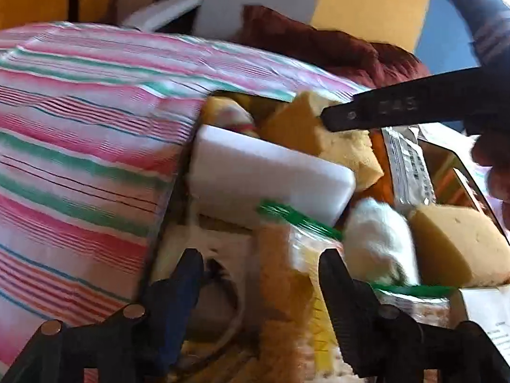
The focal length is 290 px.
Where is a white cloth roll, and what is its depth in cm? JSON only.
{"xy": [381, 240], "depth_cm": 15.0}
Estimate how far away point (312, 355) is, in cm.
9.0
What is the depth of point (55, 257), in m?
0.14
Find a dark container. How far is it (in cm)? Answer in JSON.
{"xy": [470, 182], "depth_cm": 23.1}
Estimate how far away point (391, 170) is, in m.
0.21
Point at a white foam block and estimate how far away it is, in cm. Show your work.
Pixel: (268, 174)
Edges: (191, 165), (344, 209)
Size in pixels = √((344 - 191)² + (209 - 165)²) = 159 px
Physical size ≈ 9.1 cm
Distance from the camera = focal length · physical size / size in pixels = 290 · 9.1 / 159 = 16.6 cm
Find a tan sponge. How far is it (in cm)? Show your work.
Pixel: (301, 126)
Edges: (280, 108), (380, 166)
Size in pixels = √((380 - 280)² + (166 - 108)²) = 116 px
Physical size ≈ 8.2 cm
Distance from the camera = focal length · physical size / size in pixels = 290 · 8.2 / 116 = 20.5 cm
